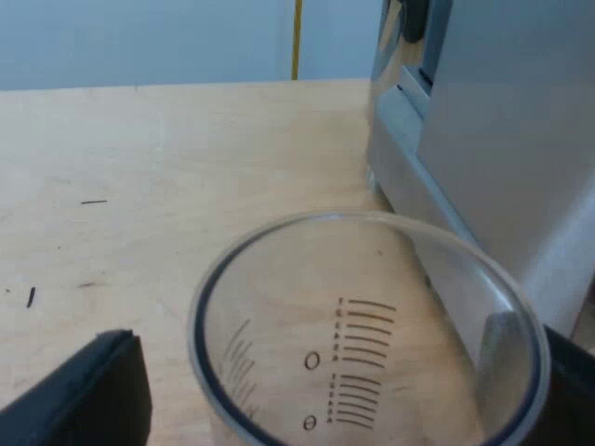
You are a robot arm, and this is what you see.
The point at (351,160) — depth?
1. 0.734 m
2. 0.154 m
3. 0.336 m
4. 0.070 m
3
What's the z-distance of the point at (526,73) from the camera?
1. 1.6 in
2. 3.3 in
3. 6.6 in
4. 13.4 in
3
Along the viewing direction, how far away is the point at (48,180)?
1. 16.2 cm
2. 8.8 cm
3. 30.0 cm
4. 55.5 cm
3
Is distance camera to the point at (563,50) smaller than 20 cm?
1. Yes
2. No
1
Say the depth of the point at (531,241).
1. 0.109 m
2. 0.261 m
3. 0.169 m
3
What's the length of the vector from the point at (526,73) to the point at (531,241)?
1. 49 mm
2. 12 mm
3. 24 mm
1
